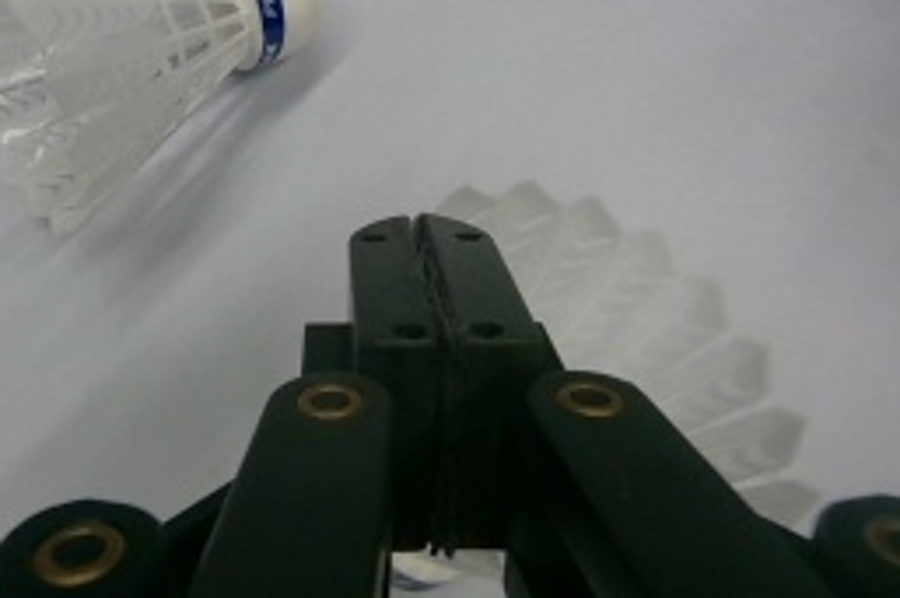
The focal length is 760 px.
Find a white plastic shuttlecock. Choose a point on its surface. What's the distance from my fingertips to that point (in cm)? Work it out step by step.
Where the fingertips would meet: pixel (428, 325), depth ≈ 11.2 cm
White plastic shuttlecock: pixel (632, 316), depth ≈ 18.9 cm
Ahead = object depth − fingertip depth = 18.9 − 11.2 = 7.7 cm
Right of the fingertips ≈ 5.8 cm
Down from the fingertips ≈ -0.1 cm
Straight-line distance = √(ahead² + right² + down²) = √(7.7² + 5.8² + (-0.1)²) = 9.6 cm
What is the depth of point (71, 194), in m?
0.17
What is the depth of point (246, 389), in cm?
17.2
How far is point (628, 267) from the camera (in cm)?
19.3
